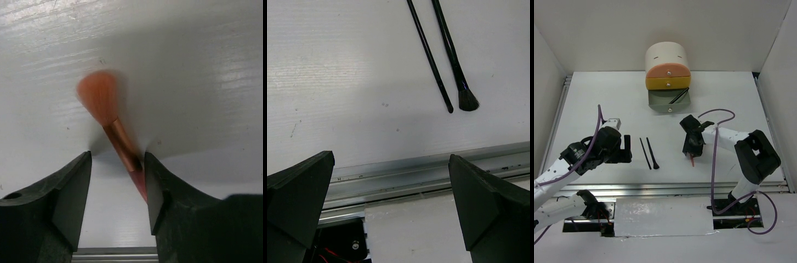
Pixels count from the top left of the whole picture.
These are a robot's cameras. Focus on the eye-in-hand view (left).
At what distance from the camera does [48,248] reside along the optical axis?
0.230 feet

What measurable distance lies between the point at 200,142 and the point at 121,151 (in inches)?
2.01

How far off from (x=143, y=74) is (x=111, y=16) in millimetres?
32

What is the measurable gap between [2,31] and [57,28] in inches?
1.16

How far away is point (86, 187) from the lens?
119 millimetres

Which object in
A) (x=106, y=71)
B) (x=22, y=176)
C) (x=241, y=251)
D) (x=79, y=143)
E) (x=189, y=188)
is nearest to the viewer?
(x=241, y=251)

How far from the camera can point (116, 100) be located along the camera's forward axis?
0.124 metres

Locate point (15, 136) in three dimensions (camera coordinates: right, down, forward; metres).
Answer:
(-0.081, 0.004, 0.147)

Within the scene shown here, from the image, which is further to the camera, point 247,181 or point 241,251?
point 247,181

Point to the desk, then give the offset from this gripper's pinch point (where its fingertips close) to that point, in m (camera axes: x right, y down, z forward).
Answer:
(208,65), offset (0.049, -0.051, -0.040)

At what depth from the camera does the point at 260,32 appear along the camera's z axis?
0.098 m

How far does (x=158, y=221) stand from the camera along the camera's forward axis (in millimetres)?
75

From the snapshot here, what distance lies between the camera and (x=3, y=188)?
0.604 ft

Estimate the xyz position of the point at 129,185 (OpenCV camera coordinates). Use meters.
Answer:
(-0.002, 0.042, 0.167)

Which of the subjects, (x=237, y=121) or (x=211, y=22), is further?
(x=237, y=121)

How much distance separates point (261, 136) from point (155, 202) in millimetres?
89

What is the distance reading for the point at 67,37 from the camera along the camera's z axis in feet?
0.347

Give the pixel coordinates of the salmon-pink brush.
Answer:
(109,118)

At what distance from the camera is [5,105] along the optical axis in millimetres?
133
